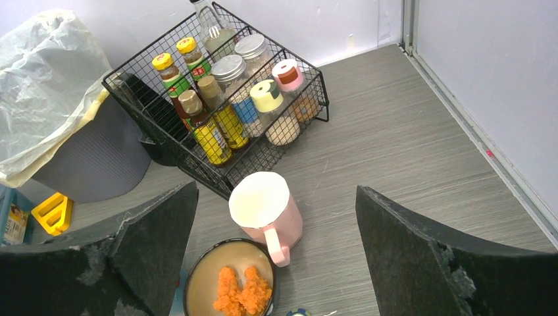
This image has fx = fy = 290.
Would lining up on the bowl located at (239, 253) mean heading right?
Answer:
no
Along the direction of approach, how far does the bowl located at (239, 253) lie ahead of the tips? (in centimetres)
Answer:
6.9
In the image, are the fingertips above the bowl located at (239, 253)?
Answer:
yes
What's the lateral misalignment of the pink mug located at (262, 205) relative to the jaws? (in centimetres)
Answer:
left: 2.0
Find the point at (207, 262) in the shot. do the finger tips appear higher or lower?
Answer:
higher
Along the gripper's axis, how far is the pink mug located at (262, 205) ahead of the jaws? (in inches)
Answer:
3.9
